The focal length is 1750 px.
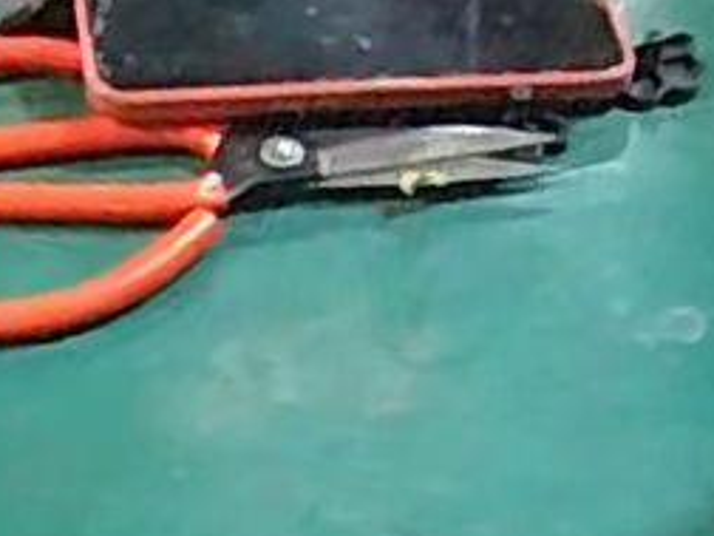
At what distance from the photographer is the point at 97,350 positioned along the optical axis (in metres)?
0.452

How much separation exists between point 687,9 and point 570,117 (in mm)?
65

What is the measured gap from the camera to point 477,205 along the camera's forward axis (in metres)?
0.487

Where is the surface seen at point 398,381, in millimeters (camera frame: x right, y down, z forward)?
(10, 29, 442)

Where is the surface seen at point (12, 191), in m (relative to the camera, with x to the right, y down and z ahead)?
(-0.093, -0.021, 0.478)

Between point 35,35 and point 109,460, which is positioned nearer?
point 109,460

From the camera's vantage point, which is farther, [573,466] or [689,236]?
[689,236]

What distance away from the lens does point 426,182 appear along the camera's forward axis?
0.487 m

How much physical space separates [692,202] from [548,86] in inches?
2.16

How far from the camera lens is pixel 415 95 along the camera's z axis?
49.6cm

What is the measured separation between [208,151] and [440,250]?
71 mm

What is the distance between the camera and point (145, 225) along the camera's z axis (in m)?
0.473

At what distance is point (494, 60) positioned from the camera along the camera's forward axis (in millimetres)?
507

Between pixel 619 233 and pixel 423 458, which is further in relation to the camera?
pixel 619 233

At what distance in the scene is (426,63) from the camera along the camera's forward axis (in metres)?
0.506

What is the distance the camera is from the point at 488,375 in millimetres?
443

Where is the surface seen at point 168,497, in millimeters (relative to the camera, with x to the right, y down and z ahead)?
(-44, 54, 419)

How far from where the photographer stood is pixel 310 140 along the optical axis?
1.606 ft

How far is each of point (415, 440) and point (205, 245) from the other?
0.275 feet

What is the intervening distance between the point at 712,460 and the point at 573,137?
4.68 inches

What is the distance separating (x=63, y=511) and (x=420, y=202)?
5.25 inches
